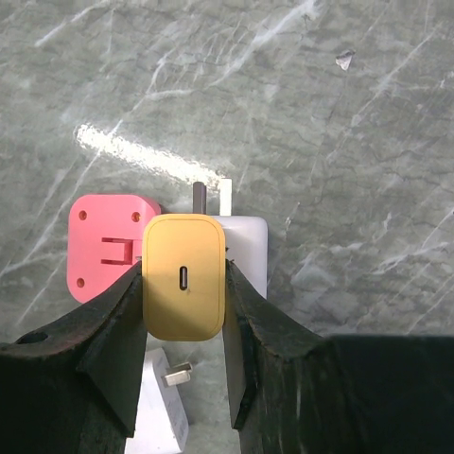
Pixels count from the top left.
For a time-of-flight sensor at the lens, would the yellow plug or the pink block near (108, 222) return its echo earlier? Answer the yellow plug or the pink block near (108, 222). -> the yellow plug
If the pink block near (108, 222) were perfectly sharp in this shot, would any blur on the yellow plug come from it being behind the focus or in front of the focus? -> in front of the focus
Should I advise someone starting from the yellow plug to search to the right in the image for the pink block near (108, 222)? -> no
If the camera image is displayed rotated a half-turn, which side, right or left, would the yellow plug be on relative to the pink block near (108, 222)? -> left
